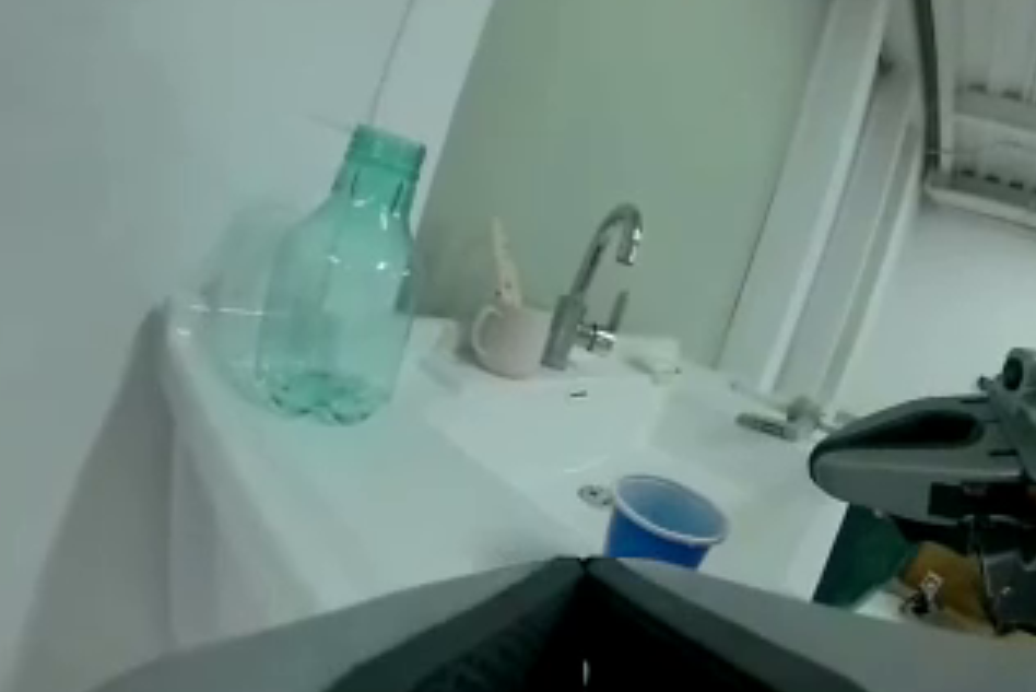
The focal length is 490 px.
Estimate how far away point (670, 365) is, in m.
1.00
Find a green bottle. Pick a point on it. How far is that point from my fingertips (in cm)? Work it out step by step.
Where the fingertips would meet: pixel (610, 545), depth ≈ 11.0 cm
Green bottle: pixel (339, 300), depth ≈ 37.1 cm
Ahead = object depth − fingertip depth = 37.1 − 11.0 = 26.1 cm
Right of the fingertips ≈ -19.6 cm
Down from the fingertips ≈ -6.8 cm
Distance = √(ahead² + right² + down²) = √(26.1² + (-19.6)² + (-6.8)²) = 33.3 cm
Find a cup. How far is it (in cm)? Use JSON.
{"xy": [506, 336], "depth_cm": 60.7}
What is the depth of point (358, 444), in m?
0.37
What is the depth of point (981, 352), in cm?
335.1
